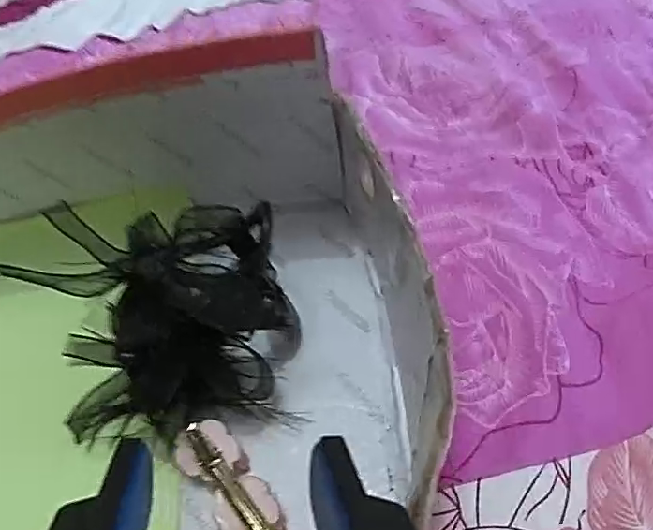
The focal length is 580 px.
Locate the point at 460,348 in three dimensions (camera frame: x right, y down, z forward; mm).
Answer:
(44, 26, 181)

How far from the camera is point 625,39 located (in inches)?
13.22

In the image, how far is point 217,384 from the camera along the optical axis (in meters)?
0.167

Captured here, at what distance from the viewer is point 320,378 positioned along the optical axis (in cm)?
18.1

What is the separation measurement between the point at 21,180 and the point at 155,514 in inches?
5.71

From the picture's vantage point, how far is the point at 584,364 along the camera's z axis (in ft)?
0.556

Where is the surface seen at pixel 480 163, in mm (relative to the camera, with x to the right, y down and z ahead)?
(68, -44, 242)

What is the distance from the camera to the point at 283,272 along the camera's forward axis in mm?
216

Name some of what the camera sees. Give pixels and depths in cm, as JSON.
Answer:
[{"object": "pink-and-gold hair clip", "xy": [246, 507], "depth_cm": 14.9}]

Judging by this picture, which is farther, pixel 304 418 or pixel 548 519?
pixel 304 418

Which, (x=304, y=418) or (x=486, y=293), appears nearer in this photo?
(x=304, y=418)

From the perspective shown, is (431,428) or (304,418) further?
(304,418)

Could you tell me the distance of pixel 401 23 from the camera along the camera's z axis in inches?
14.65

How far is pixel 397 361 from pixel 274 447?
0.154 feet

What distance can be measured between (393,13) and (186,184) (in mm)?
252

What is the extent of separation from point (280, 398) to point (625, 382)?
0.112m

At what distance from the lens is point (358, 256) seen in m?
0.217

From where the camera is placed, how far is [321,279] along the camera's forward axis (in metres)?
0.211
